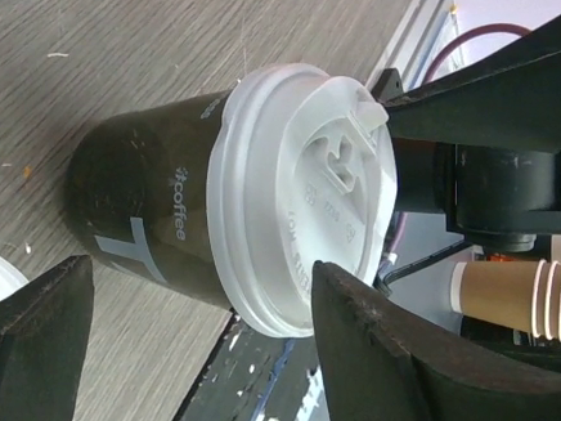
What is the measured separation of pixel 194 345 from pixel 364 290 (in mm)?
192

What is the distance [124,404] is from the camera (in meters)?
0.251

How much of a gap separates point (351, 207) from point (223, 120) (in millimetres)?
59

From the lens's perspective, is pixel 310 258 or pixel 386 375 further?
pixel 310 258

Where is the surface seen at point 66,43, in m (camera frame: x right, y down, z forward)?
(-0.085, -0.067, 0.212)

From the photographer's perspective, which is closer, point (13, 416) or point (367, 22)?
point (13, 416)

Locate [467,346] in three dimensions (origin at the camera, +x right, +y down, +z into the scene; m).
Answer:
(0.029, 0.022, 0.092)

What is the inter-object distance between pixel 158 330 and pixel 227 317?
56mm

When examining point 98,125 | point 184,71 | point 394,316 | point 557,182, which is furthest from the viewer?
point 557,182

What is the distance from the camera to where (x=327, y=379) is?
12.9cm

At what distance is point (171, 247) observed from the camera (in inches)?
6.96

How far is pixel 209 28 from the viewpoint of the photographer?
0.943 feet

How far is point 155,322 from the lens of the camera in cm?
26.6

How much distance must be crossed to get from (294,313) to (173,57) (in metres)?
0.154

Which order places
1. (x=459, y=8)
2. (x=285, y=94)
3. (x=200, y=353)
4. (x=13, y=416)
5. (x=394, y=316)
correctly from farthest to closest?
1. (x=459, y=8)
2. (x=200, y=353)
3. (x=285, y=94)
4. (x=394, y=316)
5. (x=13, y=416)

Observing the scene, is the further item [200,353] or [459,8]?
[459,8]

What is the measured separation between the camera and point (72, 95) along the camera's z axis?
0.216 metres

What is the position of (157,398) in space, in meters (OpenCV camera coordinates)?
(-0.061, 0.093, 0.270)

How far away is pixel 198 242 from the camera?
0.166 meters

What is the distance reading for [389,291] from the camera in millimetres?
527

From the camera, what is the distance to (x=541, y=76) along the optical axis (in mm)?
175

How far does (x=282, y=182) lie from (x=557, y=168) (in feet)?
0.865

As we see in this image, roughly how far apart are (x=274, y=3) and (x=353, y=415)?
287mm
